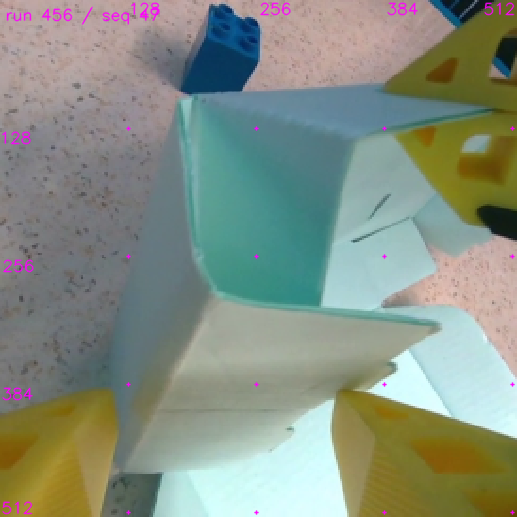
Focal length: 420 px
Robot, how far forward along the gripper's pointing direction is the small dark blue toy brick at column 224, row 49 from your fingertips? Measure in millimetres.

177 mm

